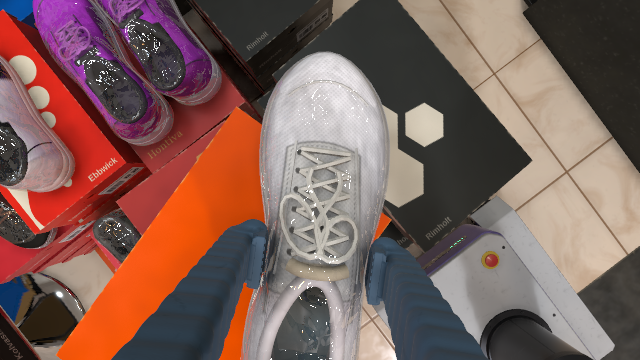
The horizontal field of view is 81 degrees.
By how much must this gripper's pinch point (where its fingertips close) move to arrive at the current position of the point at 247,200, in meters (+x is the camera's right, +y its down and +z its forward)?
(-0.080, -0.040, 0.126)

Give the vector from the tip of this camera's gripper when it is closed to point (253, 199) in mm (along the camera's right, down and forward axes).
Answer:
(-73, -41, 126)

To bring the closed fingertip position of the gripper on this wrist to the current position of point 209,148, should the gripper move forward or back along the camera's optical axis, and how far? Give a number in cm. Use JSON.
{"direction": "forward", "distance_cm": 12.4}

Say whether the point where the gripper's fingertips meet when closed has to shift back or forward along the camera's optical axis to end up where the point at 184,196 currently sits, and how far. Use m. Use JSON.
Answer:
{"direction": "forward", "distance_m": 0.125}

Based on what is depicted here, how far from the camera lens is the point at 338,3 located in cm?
119.9

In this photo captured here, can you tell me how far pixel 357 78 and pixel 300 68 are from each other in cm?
4.8

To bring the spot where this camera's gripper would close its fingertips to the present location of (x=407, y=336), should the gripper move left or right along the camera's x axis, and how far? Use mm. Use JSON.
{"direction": "right", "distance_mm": 39}

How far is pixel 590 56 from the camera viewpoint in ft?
3.575

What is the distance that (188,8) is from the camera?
1.176 m

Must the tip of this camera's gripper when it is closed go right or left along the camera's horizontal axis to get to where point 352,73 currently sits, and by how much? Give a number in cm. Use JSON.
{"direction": "right", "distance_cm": 3.0}

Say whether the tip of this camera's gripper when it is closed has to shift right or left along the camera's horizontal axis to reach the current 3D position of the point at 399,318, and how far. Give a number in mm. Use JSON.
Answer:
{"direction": "right", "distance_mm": 41}

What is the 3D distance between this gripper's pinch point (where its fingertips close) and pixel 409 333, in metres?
0.148

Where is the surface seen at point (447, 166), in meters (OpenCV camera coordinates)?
(0.192, -0.020, 0.561)

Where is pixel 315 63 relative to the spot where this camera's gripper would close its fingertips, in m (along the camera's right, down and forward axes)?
(-0.001, -0.160, 0.013)

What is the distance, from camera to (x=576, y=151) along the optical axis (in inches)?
47.99

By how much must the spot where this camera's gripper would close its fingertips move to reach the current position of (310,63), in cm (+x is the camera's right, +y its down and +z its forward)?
(-0.5, -16.0, 1.4)

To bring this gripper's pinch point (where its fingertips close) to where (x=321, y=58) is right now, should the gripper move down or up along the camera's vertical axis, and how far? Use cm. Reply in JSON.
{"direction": "up", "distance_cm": 16.5}

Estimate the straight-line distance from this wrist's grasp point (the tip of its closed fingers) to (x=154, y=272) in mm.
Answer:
227
